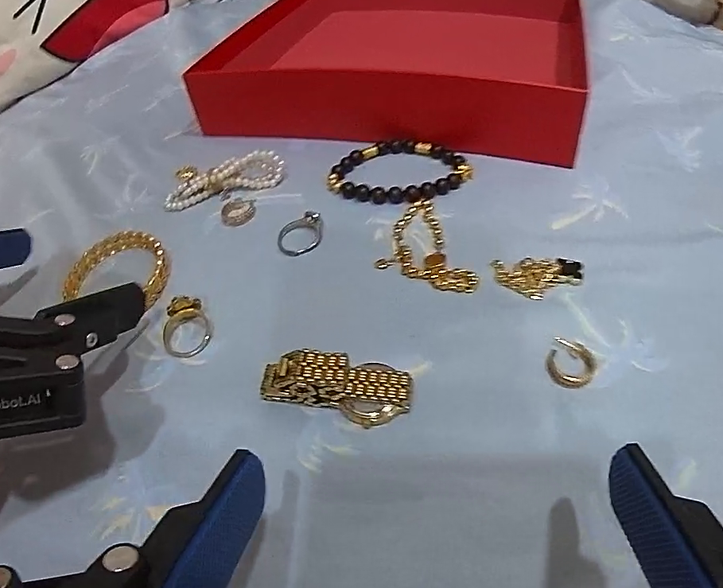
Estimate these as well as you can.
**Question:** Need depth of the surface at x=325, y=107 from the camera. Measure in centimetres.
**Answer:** I'd estimate 26.8 centimetres.

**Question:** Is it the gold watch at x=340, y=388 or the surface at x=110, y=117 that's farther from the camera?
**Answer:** I'd go with the surface at x=110, y=117.

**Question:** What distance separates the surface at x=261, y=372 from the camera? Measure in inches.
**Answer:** Its depth is about 6.9 inches.

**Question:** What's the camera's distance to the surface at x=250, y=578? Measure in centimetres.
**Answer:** Roughly 12.5 centimetres from the viewpoint.

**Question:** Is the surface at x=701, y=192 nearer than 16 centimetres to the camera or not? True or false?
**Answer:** False

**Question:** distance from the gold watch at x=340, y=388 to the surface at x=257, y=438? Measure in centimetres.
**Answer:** Roughly 3.3 centimetres.

